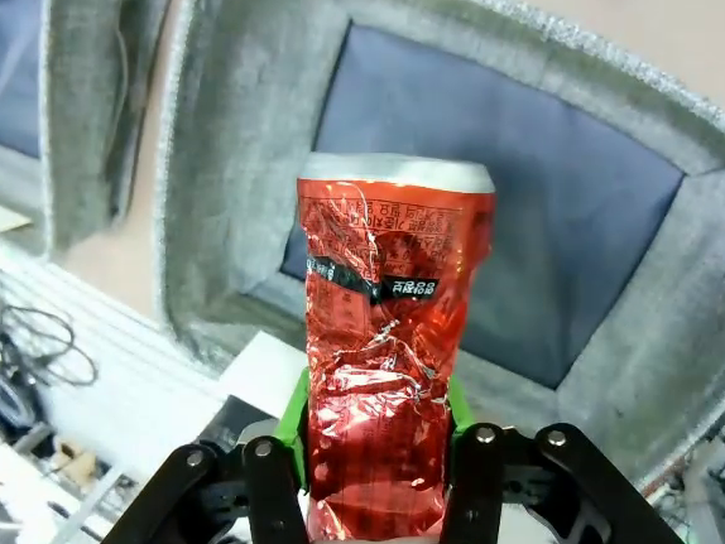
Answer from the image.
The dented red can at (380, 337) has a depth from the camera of 4.6 in.
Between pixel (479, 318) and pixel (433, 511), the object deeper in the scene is pixel (479, 318).
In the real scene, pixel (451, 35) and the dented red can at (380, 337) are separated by 6.9 in, point to point.
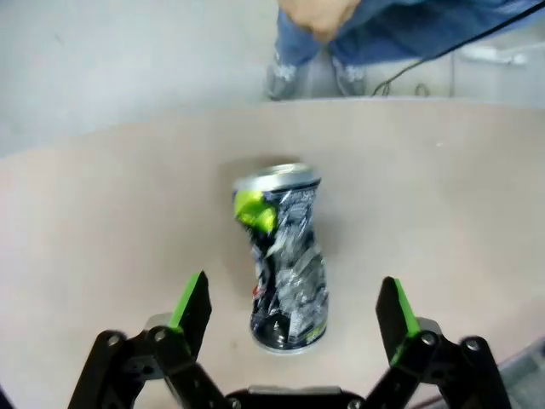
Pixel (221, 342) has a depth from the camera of 8.8 in.
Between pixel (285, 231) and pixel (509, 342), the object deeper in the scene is pixel (509, 342).
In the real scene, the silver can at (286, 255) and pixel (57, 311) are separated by 8.0 in, point to point.
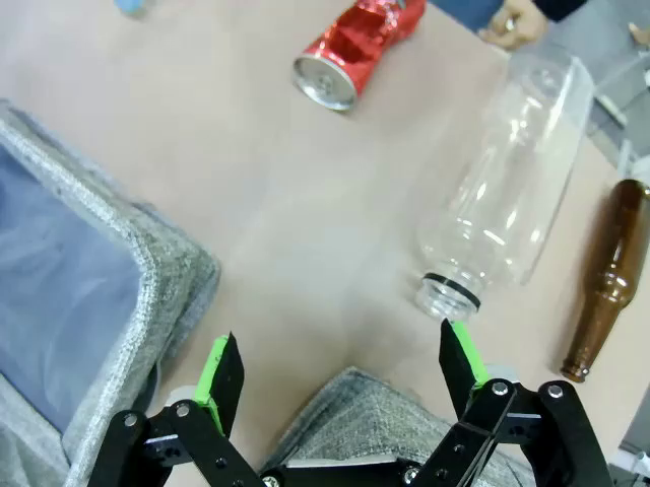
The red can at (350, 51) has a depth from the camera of 8.9 in.
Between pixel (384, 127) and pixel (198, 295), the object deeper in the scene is pixel (384, 127).
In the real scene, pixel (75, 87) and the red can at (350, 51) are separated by 9.0 in, point to point.
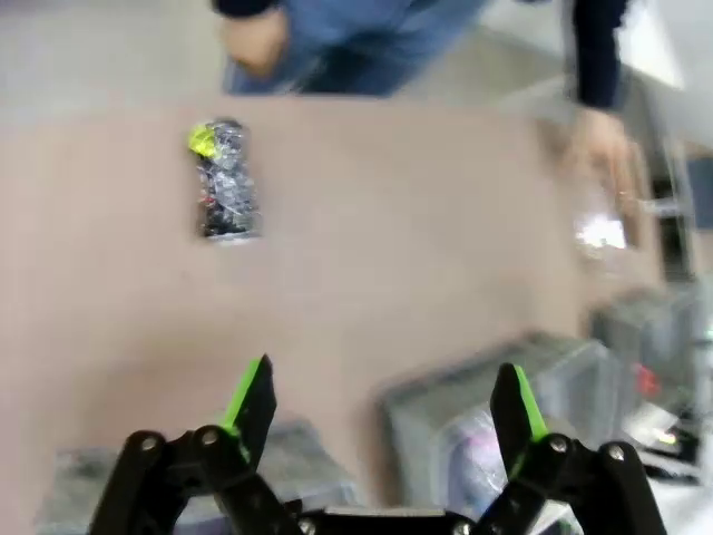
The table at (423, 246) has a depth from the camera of 17.8 in.
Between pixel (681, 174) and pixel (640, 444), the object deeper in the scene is pixel (681, 174).
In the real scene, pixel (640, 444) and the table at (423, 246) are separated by 19.7 in, point to point.
